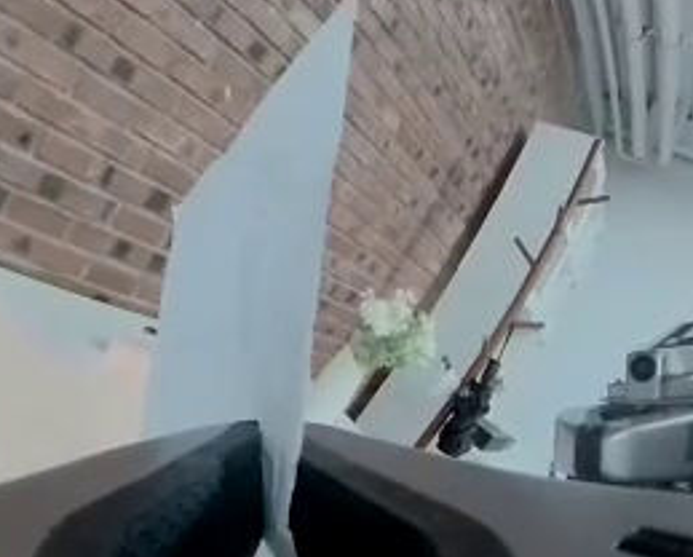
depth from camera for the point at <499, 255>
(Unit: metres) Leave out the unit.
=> 1.467
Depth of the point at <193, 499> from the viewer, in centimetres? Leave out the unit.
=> 7.7
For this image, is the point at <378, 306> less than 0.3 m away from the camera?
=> No.
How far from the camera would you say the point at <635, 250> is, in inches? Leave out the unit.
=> 83.9
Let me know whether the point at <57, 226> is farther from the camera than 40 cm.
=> Yes.
